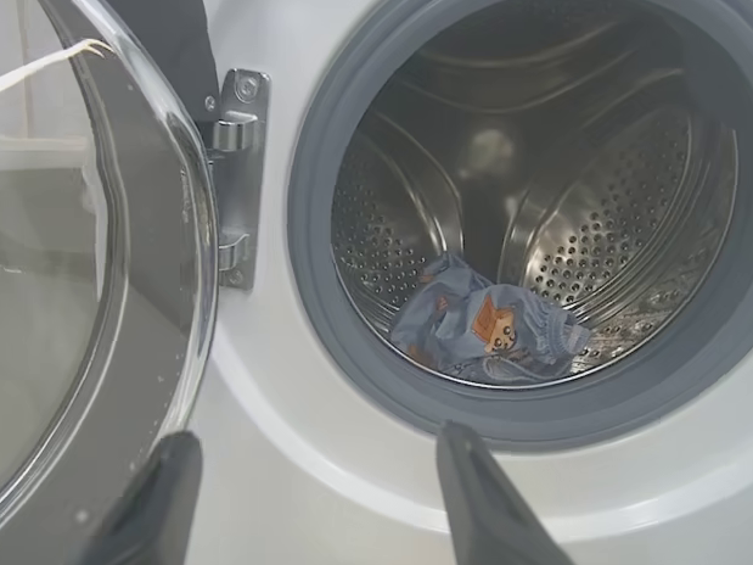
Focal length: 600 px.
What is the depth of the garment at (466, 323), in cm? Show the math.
Actual span: about 15.0 cm
Opposite edges: (412, 297), (567, 371)
Span in pixels = sqrt((567 - 412)^2 + (371 - 297)^2) = 172 px
Distance = focal length * actual span / span in pixels = 600 * 15.0 / 172 = 52.3 cm
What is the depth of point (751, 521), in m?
0.438
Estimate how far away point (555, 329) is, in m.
0.501
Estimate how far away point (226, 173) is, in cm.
35.3
